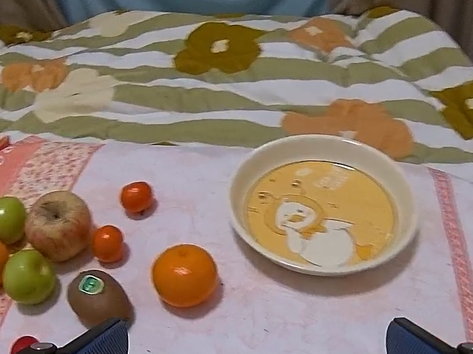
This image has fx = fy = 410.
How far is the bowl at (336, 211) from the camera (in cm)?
42.5
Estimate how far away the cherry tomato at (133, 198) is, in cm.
44.6
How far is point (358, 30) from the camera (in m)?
1.196
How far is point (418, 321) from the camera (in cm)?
34.2
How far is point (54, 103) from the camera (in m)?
0.942
